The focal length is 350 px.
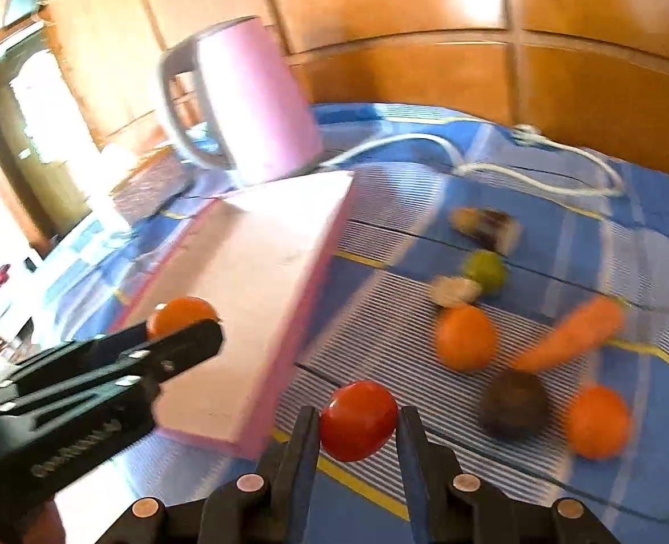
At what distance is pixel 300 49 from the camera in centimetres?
52.7

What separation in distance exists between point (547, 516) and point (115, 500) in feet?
0.898

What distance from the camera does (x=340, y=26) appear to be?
46.1 cm

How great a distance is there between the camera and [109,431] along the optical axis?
0.258 feet

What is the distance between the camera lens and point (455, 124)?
0.444 meters

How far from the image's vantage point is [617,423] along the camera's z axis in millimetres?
116

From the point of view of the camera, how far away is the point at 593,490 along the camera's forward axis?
0.115 metres

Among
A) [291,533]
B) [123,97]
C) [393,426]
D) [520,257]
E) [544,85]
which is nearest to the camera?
[291,533]

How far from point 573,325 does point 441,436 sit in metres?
0.104

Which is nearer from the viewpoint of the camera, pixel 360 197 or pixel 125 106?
pixel 360 197

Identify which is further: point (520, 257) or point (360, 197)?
point (360, 197)

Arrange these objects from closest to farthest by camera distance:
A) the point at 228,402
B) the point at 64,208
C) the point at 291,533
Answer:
the point at 291,533 → the point at 228,402 → the point at 64,208

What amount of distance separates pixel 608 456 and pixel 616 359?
76mm

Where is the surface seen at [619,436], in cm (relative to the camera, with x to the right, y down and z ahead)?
(13.8, 7.4, 11.3)

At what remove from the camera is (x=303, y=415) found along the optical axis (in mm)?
106

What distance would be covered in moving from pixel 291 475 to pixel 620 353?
21.7cm

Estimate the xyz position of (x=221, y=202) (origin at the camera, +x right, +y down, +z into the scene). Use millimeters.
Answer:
(-145, -91, 430)

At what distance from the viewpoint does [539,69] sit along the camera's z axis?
345 mm

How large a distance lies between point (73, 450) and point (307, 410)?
0.077 m

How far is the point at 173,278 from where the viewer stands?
346 mm

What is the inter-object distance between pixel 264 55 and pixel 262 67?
0.017 m

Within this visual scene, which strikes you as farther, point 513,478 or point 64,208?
point 64,208

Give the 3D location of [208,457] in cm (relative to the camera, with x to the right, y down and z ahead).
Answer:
(-8.2, 11.3, 18.9)
